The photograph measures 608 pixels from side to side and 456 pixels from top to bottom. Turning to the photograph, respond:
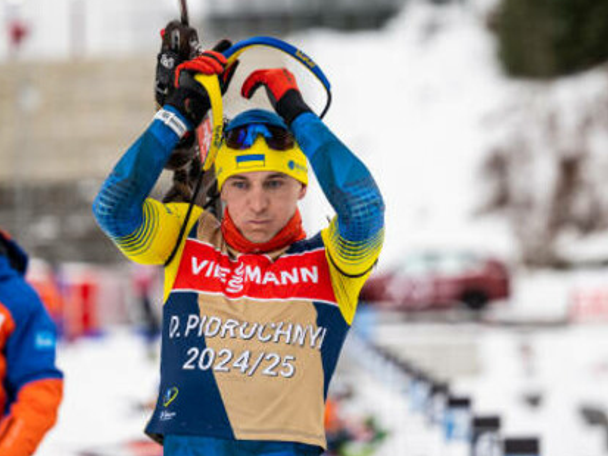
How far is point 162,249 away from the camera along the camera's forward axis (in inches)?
242

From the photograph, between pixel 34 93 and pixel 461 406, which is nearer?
pixel 461 406

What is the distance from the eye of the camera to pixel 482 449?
11.9 metres

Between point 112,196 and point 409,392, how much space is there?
11237 mm

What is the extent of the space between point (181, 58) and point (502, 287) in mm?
35319

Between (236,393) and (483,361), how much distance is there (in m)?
23.4

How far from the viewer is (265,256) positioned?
235 inches

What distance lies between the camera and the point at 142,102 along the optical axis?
260ft

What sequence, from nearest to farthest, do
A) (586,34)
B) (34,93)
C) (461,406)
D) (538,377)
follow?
(461,406) < (538,377) < (586,34) < (34,93)

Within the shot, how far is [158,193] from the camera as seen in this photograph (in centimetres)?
4547

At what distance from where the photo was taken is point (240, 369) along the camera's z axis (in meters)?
5.71

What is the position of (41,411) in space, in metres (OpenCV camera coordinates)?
(-0.81, 0.57, 7.37)

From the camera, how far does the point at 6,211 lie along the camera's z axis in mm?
65558

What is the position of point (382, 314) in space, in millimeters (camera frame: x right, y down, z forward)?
(1348, 1488, 41159)

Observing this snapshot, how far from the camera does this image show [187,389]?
226 inches

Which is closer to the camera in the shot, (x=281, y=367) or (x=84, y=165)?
(x=281, y=367)

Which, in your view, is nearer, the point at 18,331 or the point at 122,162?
the point at 122,162

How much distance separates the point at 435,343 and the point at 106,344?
8.24 meters

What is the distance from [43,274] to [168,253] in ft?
111

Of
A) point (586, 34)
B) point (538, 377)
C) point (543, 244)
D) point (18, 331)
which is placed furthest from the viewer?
point (586, 34)

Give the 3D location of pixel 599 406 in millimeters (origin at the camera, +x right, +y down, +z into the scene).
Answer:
(2542, 1536, 20480)

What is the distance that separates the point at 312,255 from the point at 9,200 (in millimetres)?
60723

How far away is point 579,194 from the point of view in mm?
56833
